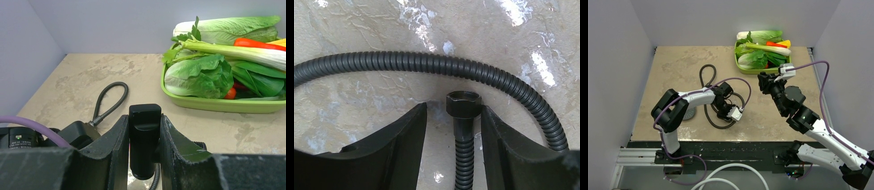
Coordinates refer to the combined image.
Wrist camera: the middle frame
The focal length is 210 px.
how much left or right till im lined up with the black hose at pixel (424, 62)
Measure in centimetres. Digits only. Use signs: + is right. -1.9
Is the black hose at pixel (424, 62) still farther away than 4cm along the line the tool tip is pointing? no
